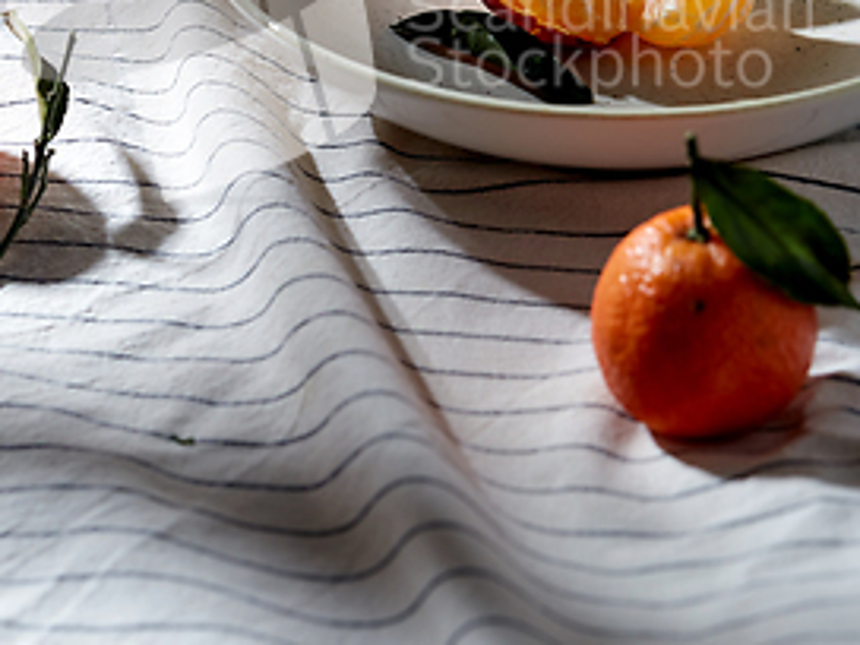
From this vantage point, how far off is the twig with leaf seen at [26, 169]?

59.5 centimeters.

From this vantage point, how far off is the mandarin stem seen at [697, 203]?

51.3 centimeters.

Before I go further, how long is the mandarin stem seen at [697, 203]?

2.3 centimeters.

